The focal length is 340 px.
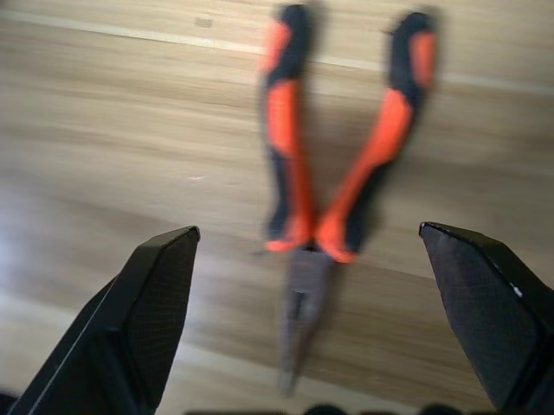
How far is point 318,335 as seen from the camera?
0.559 ft

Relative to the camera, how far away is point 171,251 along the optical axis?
0.267 ft

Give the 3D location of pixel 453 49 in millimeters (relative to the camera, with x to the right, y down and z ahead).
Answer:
(75, -67, 141)

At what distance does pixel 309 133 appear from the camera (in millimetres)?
156

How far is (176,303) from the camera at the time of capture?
0.275 feet

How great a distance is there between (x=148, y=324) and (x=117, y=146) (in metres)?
0.138

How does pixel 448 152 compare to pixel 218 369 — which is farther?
pixel 218 369

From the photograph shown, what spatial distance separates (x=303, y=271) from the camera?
16.2 cm

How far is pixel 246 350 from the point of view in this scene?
0.184m

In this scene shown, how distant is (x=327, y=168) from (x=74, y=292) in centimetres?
16.5

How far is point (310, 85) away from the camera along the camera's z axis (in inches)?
6.10

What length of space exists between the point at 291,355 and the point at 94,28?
0.645ft

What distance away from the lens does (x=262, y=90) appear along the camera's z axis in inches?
5.87

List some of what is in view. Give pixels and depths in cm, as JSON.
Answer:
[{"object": "pliers", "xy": [369, 157], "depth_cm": 14.3}]

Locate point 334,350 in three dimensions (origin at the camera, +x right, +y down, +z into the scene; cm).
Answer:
(3.0, 7.1, 17.0)

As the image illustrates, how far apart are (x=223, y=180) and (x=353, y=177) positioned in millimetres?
65
